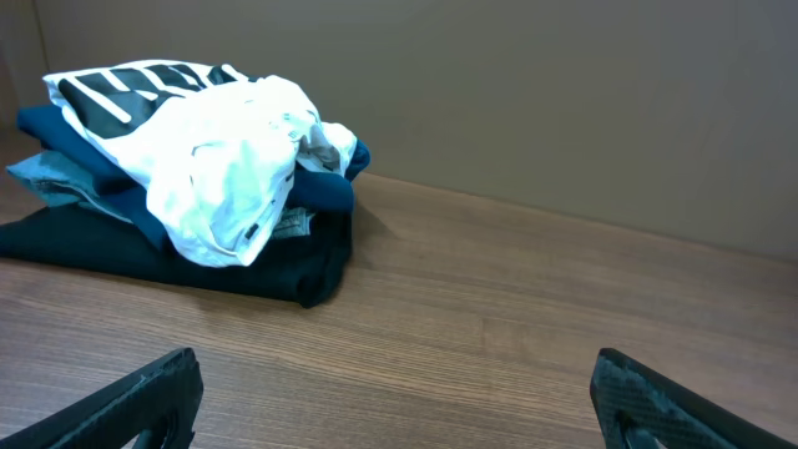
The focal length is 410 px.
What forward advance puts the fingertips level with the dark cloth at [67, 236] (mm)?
Around 223 millimetres forward.

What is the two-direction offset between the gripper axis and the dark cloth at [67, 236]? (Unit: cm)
The gripper should go 27.6 centimetres left and 8.2 centimetres down.

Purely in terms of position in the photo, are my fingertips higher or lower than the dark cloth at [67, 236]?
The fingertips are lower in the photo.

